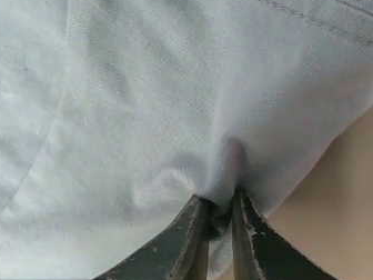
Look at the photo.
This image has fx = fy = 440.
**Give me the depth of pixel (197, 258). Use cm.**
Depth: 10.2 cm.

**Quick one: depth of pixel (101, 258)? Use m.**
I'd estimate 0.181 m.

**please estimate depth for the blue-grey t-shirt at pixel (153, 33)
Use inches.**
Depth: 5.4 in.

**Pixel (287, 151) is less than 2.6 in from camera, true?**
no

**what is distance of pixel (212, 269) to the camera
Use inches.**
That's 6.5 in.

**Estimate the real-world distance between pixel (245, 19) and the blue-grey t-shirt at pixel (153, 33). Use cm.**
The distance is about 3.0 cm.

